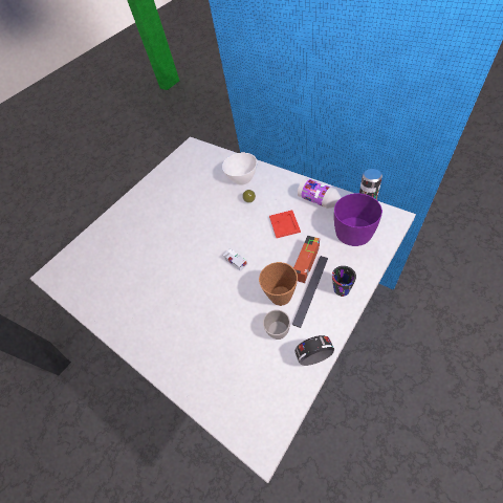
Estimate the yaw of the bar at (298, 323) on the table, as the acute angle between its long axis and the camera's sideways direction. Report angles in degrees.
65
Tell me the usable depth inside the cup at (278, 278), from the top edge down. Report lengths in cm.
9.0
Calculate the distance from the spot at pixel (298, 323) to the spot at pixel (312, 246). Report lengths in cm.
21.5
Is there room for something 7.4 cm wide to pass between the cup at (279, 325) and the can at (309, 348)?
no
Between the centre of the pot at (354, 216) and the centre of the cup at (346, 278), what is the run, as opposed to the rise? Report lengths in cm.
19.8
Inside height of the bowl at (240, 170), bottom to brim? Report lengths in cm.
6.2
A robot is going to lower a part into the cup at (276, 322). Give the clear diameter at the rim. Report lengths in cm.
6.1
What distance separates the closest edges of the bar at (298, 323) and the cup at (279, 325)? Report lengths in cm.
1.1
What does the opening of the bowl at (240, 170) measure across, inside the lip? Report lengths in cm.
11.7
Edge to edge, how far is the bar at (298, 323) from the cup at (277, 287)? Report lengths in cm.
2.7
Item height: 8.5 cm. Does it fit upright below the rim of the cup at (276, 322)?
no
